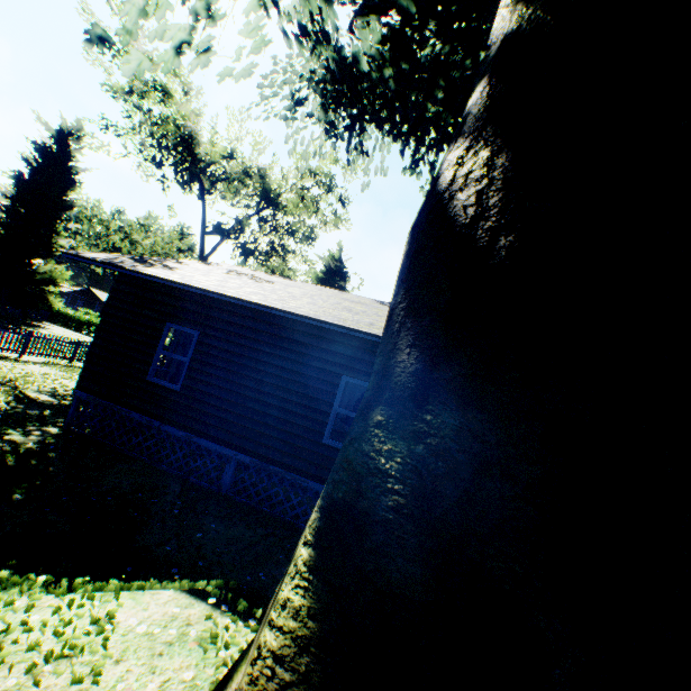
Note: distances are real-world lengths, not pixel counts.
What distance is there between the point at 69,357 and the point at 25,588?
19566mm

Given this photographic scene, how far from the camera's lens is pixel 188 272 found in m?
10.0

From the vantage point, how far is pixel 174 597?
4.15 m

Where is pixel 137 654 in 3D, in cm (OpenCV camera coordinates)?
(-191, 284, 330)

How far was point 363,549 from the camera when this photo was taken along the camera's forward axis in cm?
125

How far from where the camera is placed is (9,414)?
957 centimetres

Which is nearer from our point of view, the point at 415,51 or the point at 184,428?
the point at 415,51

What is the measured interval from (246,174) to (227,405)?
21772 mm

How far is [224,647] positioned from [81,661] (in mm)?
1238

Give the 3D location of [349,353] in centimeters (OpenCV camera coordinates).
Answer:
(11, 19, 840)

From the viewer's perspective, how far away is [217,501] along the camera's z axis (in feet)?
26.6

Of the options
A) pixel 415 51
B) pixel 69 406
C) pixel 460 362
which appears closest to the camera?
pixel 460 362

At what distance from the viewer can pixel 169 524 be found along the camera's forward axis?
21.6 ft

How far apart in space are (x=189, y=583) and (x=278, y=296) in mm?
6504

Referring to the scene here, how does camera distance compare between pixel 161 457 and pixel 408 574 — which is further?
pixel 161 457

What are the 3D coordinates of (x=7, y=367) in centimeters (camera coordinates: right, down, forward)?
(-1343, 91, 1430)

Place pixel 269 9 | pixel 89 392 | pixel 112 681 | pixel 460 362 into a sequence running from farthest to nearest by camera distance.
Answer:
pixel 89 392 → pixel 269 9 → pixel 112 681 → pixel 460 362

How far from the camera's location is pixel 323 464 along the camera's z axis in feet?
26.6

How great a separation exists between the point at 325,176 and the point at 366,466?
27.0 metres

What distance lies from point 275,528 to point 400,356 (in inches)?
291

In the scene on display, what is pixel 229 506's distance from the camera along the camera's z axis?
795 cm

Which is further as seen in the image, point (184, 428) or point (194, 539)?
point (184, 428)

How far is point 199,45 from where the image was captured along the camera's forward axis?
309 inches
